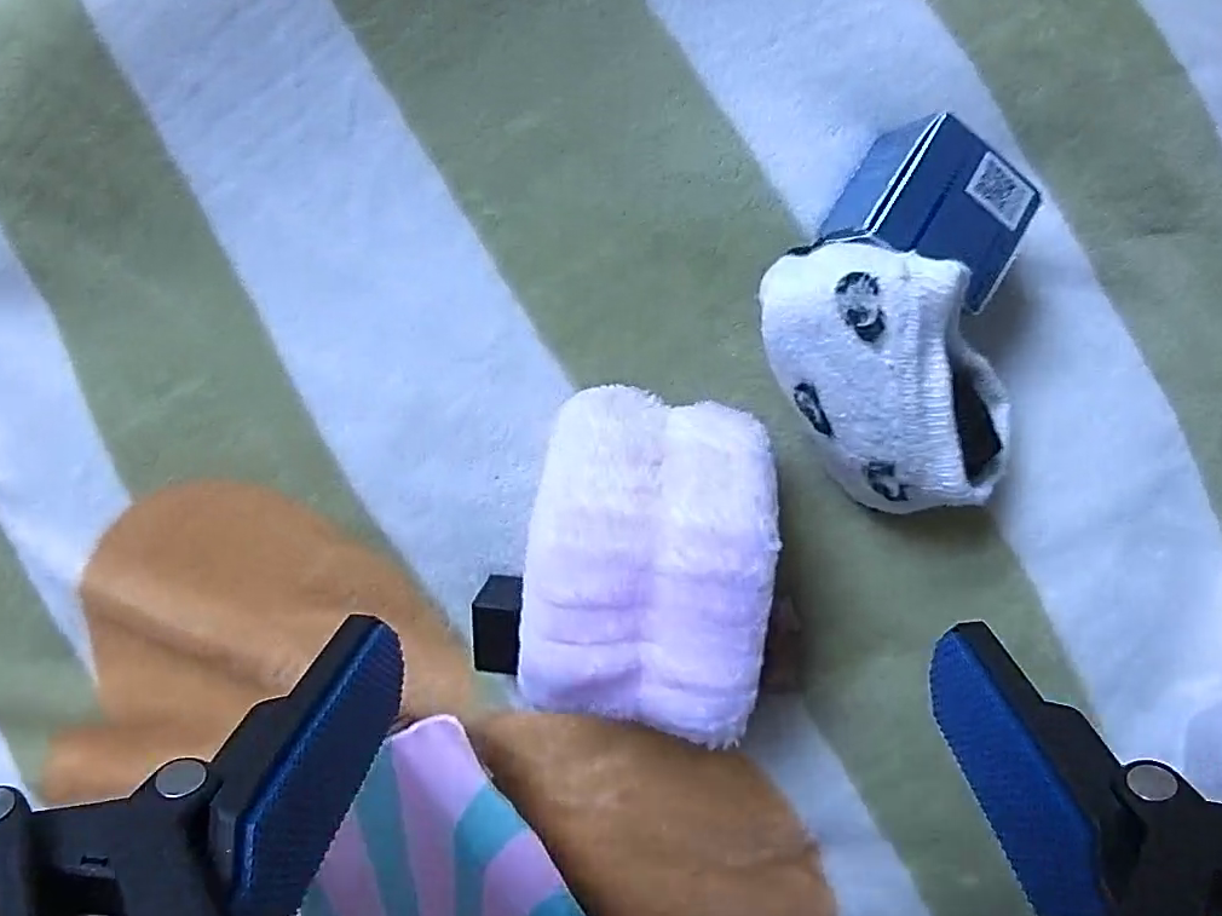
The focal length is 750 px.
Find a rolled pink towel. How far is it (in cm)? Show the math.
Location: (652, 566)
Edges: (626, 720), (674, 406)
Apparent size = sqrt((674 - 626)**2 + (720 - 406)**2) = 318 px
Real size ~ 6.6 cm
Depth = focal length * real size / apparent size = 750 * 6.6 / 318 = 15.6 cm
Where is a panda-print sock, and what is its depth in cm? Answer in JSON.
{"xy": [882, 373], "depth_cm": 15.0}
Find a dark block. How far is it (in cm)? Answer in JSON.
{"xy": [497, 623], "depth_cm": 17.4}
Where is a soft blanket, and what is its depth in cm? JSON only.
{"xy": [428, 113], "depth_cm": 17.0}
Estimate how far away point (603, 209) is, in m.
0.175
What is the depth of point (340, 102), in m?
0.168
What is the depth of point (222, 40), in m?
0.162
